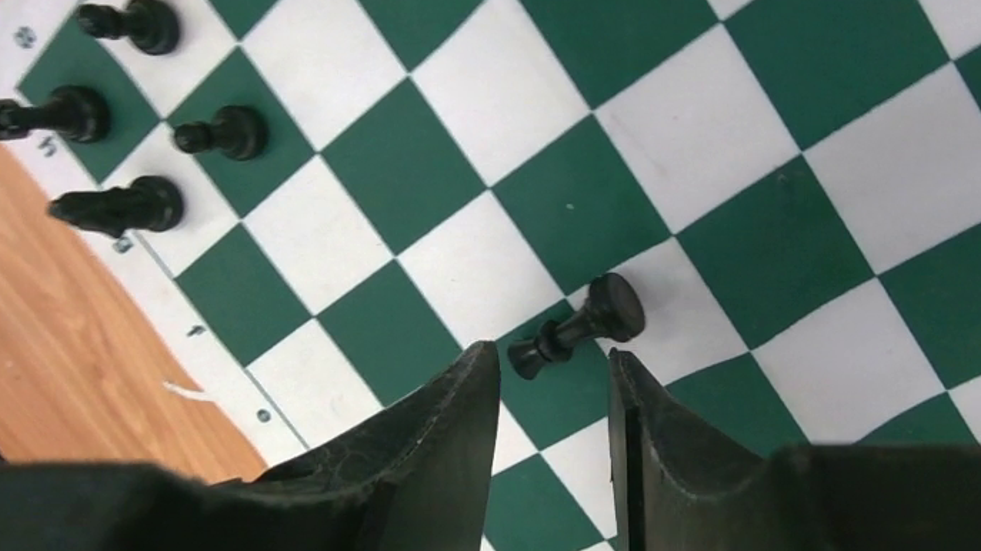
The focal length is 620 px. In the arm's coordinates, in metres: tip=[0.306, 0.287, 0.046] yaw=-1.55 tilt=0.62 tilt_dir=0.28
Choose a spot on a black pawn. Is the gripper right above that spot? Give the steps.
Black pawn: at (146, 22)
Going straight down, the gripper lands at: (566, 331)
Offset right in the image ≈ -0.119 m
Offset up in the image ≈ 0.083 m
Image right, in the arm's axes = (cos(yaw), sin(yaw)) = (cos(-1.55), sin(-1.55)) = (0.021, -1.000)
Image up, in the arm's axes = (-sin(yaw), cos(yaw)) = (1.000, 0.021)
Move = offset right × image right + offset up × image up = -0.119 × (0.021, -1.000) + 0.083 × (1.000, 0.021) = (0.081, 0.121) m
Goal = tip + move = (0.306, 0.287) + (0.081, 0.121) = (0.387, 0.408) m
Length of the move = √(0.081² + 0.121²) = 0.146 m
Lined up (within 0.02 m)? 0.146 ≥ 0.02, so no
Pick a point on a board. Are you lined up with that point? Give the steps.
Board: at (847, 136)
Going straight down, the gripper lands at: (566, 331)
Offset right in the image ≈ 0.068 m
Offset up in the image ≈ 0.052 m
Image right, in the arm's axes = (cos(yaw), sin(yaw)) = (cos(-1.55), sin(-1.55)) = (0.021, -1.000)
Image up, in the arm's axes = (-sin(yaw), cos(yaw)) = (1.000, 0.021)
Move = offset right × image right + offset up × image up = 0.068 × (0.021, -1.000) + 0.052 × (1.000, 0.021) = (0.053, -0.067) m
Goal = tip + move = (0.306, 0.287) + (0.053, -0.067) = (0.359, 0.220) m
Length of the move = √(0.053² + (-0.067)²) = 0.085 m
Lined up (within 0.02 m)? 0.085 ≥ 0.02, so no
